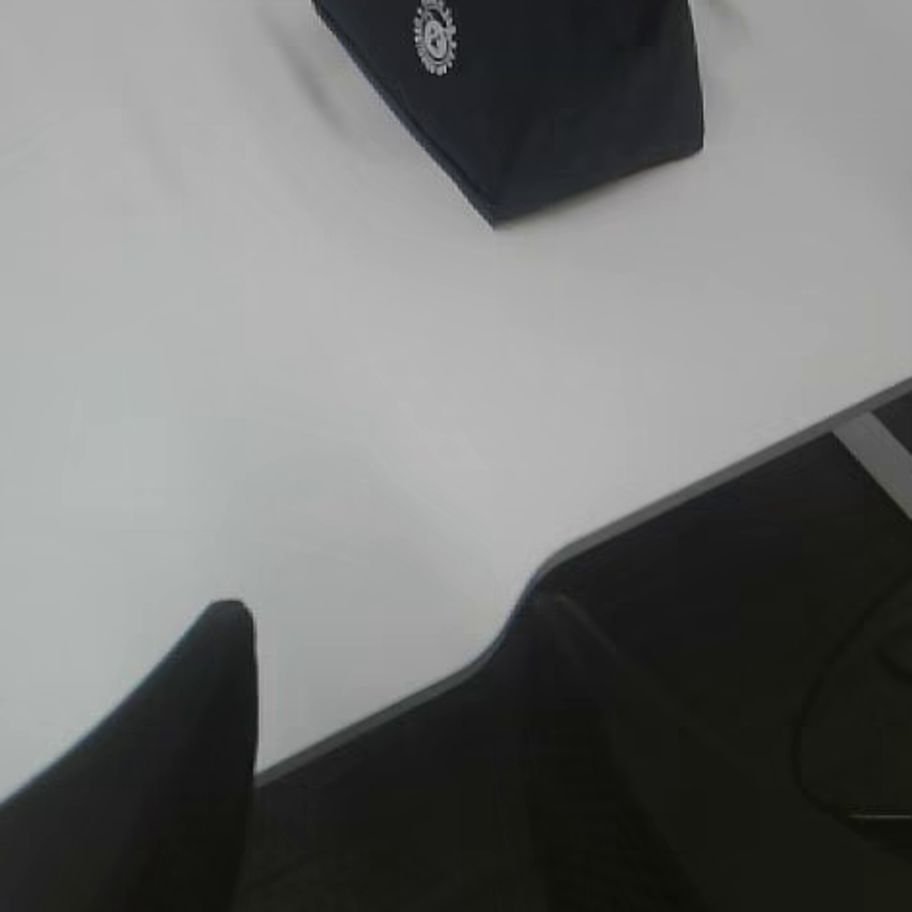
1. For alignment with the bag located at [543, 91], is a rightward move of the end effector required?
yes
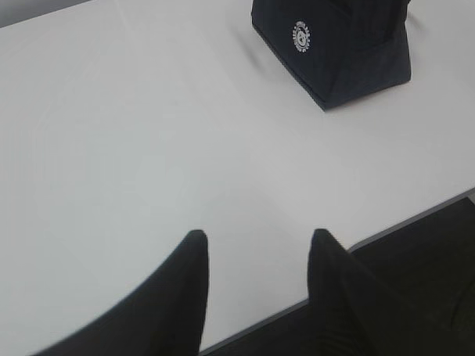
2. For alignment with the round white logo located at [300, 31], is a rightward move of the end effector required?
yes
